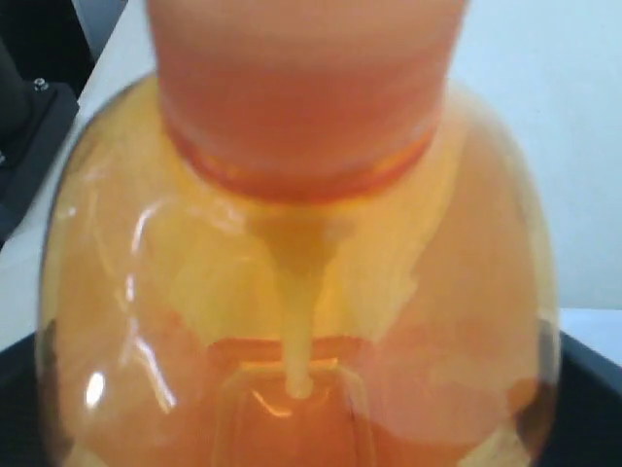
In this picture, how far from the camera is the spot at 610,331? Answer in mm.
The depth is 280 mm.

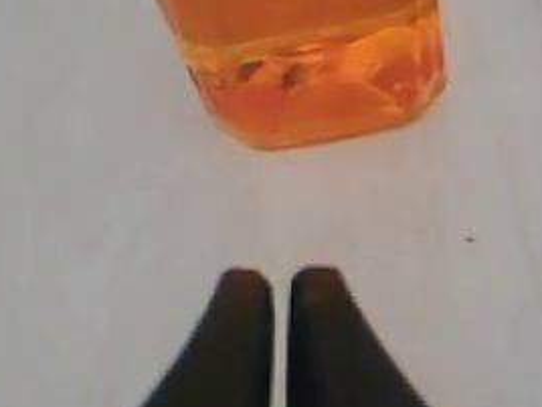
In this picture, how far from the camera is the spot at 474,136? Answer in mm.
The depth is 278 mm.

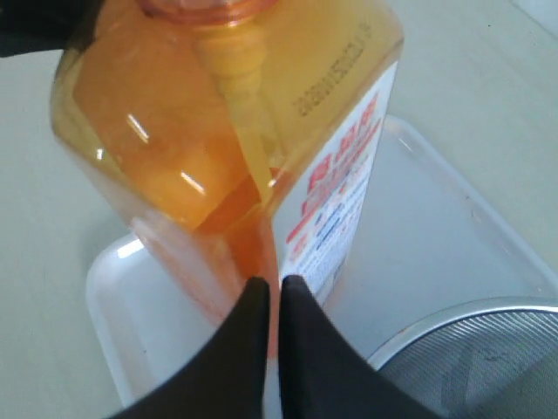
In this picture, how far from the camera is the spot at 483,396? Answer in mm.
The depth is 230 mm.

